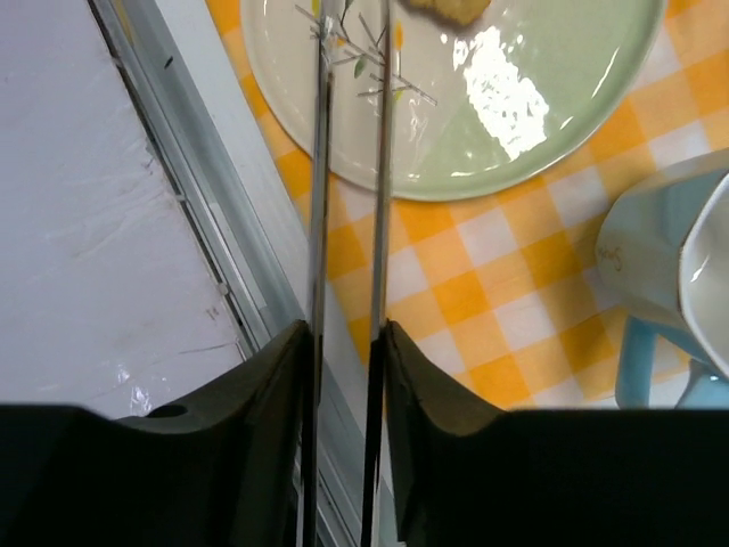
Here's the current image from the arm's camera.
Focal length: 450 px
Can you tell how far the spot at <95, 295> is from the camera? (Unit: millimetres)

I'd say 299 millimetres.

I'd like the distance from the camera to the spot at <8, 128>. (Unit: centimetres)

I'd estimate 29 centimetres.

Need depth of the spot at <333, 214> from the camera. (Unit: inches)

Looks like 10 inches.

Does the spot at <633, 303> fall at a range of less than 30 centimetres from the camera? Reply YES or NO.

YES.

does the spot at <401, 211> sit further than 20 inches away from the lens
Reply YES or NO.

NO.

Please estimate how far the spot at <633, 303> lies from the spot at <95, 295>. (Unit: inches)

Best guess: 12 inches.

